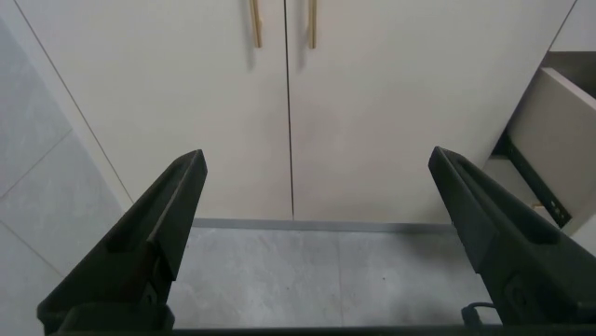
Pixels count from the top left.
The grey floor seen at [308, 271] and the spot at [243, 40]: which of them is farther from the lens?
grey floor seen at [308, 271]
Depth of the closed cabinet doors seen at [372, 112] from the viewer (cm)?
54.3
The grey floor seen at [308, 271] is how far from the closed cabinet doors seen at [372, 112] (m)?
0.452
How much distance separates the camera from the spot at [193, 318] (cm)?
70.2
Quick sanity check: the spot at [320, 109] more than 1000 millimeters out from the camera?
No
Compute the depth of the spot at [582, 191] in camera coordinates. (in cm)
42.8
